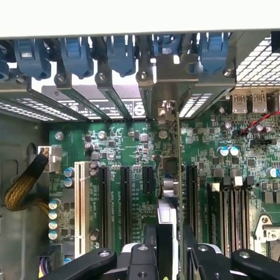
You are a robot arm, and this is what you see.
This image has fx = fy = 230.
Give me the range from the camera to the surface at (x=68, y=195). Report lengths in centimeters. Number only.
21.9
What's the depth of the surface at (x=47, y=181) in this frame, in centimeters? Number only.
22.2
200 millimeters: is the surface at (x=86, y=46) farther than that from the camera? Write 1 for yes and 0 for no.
0
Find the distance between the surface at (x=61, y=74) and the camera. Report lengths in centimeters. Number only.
11.5
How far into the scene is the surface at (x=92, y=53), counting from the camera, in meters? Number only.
0.110
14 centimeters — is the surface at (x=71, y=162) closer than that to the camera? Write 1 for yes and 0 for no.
0
